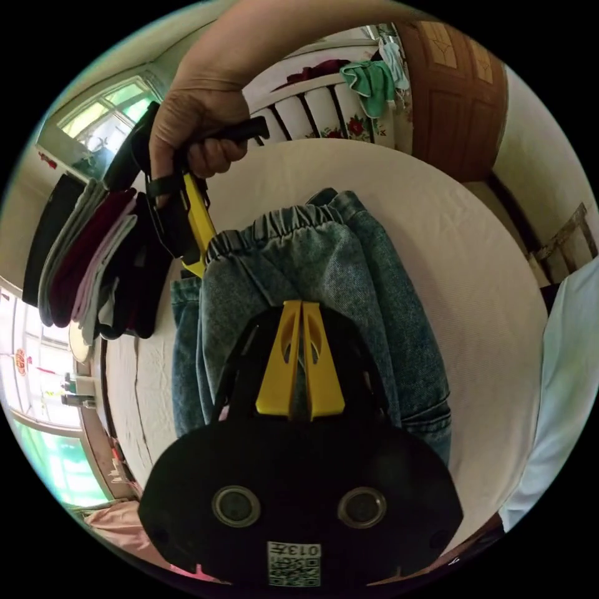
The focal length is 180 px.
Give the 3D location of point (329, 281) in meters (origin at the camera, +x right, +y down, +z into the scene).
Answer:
(0.028, -0.024, 0.179)

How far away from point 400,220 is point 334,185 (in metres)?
0.14

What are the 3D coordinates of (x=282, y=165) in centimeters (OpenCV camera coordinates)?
(-4.9, -34.3, 35.1)

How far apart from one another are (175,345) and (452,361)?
0.43 m

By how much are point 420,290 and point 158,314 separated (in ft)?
1.87

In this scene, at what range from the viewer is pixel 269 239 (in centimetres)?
21.0

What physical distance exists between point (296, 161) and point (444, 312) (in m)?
0.43

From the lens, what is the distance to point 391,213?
9.38 inches

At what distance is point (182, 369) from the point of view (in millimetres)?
236

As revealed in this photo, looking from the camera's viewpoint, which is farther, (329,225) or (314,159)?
(314,159)

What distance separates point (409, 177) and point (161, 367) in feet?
2.23

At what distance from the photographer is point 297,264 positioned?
0.666 feet

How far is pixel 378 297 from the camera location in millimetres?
179

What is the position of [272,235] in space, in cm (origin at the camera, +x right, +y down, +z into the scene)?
(-3.7, -8.6, 20.8)

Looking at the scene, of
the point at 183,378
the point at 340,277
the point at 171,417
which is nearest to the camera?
the point at 340,277

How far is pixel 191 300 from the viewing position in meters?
0.29

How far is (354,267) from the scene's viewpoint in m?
0.18

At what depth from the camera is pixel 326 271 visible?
18.6 centimetres

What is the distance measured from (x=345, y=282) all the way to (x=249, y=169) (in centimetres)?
45.6

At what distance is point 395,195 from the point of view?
243 millimetres

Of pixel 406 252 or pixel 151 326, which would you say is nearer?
pixel 406 252

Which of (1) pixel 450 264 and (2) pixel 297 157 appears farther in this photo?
(2) pixel 297 157

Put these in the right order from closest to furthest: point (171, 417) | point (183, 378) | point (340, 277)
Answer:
point (340, 277)
point (183, 378)
point (171, 417)
